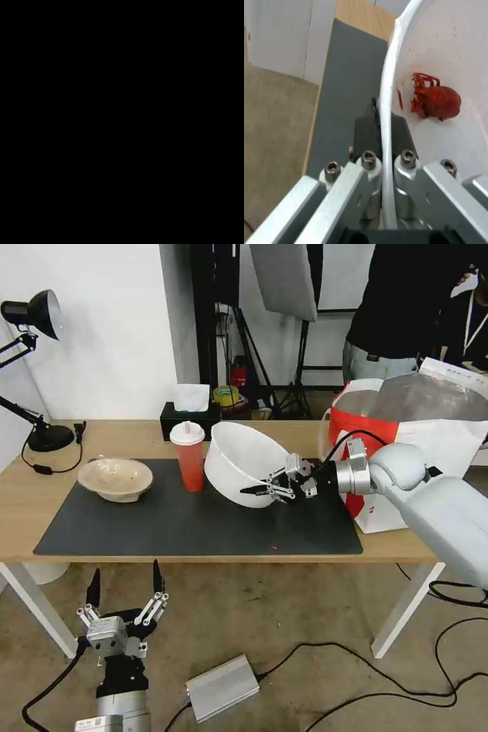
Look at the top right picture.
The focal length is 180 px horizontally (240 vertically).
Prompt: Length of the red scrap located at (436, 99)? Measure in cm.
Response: It's 5.2 cm long.

